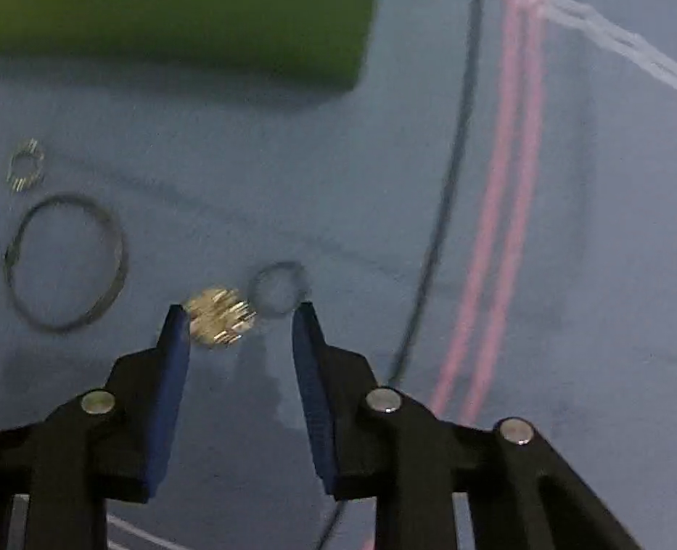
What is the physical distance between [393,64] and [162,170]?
0.114 metres

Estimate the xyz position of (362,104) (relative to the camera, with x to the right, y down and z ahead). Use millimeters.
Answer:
(12, -72, 183)

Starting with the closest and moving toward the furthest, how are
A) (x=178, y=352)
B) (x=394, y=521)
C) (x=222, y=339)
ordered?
(x=394, y=521) < (x=178, y=352) < (x=222, y=339)

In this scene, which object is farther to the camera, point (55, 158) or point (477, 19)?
point (477, 19)

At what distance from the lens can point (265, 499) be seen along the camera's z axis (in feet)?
0.536

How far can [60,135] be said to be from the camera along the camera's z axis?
0.169 metres

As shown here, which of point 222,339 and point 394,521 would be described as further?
point 222,339

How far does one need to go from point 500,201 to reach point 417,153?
42mm

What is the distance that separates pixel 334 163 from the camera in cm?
17.9

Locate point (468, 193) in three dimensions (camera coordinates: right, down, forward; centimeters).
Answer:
(5.6, -3.3, 18.3)

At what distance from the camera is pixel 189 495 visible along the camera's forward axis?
0.160 m

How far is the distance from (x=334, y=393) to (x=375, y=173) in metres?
0.114

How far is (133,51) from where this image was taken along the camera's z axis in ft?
0.546

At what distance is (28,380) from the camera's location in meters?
0.157

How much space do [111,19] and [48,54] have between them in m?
0.062

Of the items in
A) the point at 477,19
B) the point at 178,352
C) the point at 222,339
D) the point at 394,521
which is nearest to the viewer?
the point at 394,521

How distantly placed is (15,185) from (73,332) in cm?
7.6

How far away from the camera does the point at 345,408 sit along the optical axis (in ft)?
0.277

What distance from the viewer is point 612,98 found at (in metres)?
0.197

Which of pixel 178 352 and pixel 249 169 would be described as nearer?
pixel 178 352

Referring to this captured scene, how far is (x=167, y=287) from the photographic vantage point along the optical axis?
168 mm

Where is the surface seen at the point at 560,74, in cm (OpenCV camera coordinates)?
(12.1, -9.5, 19.5)

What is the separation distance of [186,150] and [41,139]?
0.074 metres
